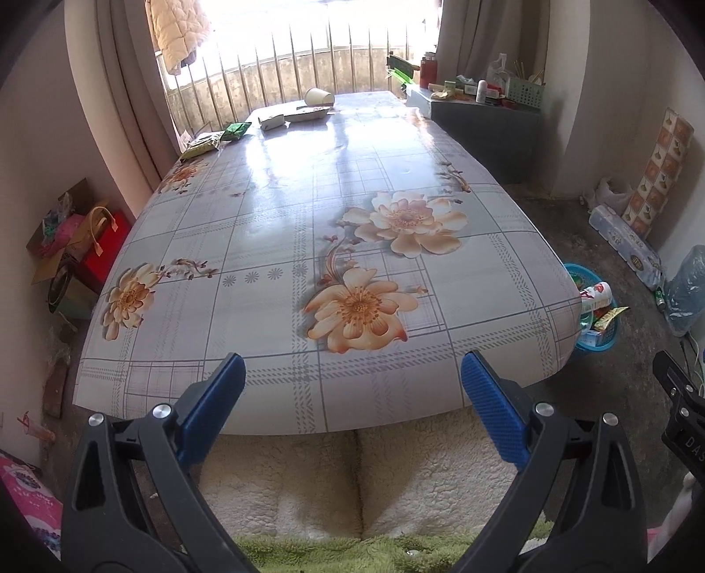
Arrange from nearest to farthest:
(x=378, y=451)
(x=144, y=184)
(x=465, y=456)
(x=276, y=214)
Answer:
(x=465, y=456)
(x=378, y=451)
(x=276, y=214)
(x=144, y=184)

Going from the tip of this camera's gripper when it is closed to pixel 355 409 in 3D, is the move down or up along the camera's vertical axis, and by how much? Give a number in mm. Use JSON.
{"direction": "down", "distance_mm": 55}

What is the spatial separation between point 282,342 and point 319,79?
2286 millimetres

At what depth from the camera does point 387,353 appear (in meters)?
0.196

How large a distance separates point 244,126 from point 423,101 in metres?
0.761

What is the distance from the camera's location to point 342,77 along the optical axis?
1.747m

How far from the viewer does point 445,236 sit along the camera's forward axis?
265mm

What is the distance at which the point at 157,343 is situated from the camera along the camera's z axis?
20.6cm

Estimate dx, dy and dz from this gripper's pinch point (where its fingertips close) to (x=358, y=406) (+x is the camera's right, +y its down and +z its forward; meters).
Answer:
(0.003, 0.053, 0.046)

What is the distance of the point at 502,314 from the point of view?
0.204 metres

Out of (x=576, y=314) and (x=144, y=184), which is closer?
(x=576, y=314)

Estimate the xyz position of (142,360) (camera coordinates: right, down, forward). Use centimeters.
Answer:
(-20.5, 7.7, 19.4)

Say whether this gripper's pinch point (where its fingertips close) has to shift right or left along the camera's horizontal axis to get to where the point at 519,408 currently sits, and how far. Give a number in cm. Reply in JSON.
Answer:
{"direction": "right", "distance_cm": 5.2}

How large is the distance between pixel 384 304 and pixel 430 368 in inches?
2.58

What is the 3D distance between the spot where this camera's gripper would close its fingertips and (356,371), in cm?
6.6

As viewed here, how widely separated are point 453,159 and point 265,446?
43.5 centimetres

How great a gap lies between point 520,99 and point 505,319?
123.0 cm

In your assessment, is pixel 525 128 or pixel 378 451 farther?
pixel 525 128

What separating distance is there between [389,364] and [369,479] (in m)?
0.111

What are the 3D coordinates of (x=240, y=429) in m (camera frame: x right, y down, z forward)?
(-0.084, 0.110, 0.166)

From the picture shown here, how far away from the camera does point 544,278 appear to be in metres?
0.221

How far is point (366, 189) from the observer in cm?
33.0

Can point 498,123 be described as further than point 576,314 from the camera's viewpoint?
Yes

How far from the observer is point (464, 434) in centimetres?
17.6

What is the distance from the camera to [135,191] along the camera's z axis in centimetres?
93.5

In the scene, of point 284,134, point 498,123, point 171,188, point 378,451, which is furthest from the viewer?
point 498,123

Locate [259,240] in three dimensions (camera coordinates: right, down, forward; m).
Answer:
(-0.105, -0.044, 0.285)
